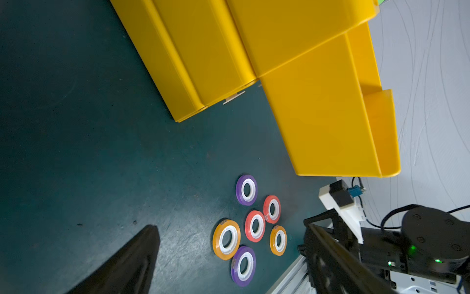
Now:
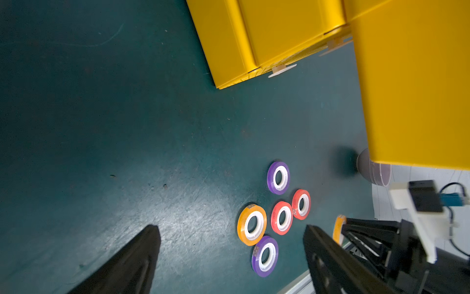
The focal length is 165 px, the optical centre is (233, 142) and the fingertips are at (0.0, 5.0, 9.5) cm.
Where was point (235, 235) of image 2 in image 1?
[211, 252]
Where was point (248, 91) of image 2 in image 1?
[208, 117]
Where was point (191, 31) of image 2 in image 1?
[145, 75]
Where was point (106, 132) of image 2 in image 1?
[67, 184]
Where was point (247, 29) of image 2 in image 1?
[191, 77]
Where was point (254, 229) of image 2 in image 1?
[229, 243]
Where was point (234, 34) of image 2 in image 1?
[181, 80]
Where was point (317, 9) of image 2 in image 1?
[235, 69]
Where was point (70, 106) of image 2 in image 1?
[27, 167]
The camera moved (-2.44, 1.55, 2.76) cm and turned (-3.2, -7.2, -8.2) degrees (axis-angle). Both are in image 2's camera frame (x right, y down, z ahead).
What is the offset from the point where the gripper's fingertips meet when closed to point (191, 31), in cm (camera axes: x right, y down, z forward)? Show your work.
Same point in image 1: (145, 75)
Lens distortion: small, but non-square pixels can throw off triangulation
Depth by eye ≈ 19.5 cm
Right of the camera ≈ -5.0 cm
Down from the camera ≈ -12.3 cm
From the fingertips = (right, down, depth) - fingertips = (-5.0, -12.3, 19.5) - (0.0, 5.0, 9.5) = (-5.0, -17.3, 10.0) cm
Between the fingers? no
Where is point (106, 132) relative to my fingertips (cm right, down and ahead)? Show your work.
Same point in image 1: (67, 184)
Lens distortion: small, but non-square pixels can throw off triangulation
Depth by eye ≈ 14.7 cm
Right of the camera = (x - centre x) · depth / focal length = (106 - 233) · 14.7 / 165 = -11.3 cm
Down from the camera = (y - centre y) · depth / focal length = (132 - 142) · 14.7 / 165 = -0.9 cm
From the fingertips = (right, down, depth) - fingertips = (-11.3, -0.9, 14.7) - (0.0, 5.0, 9.5) = (-11.3, -5.9, 5.2) cm
Between the fingers? no
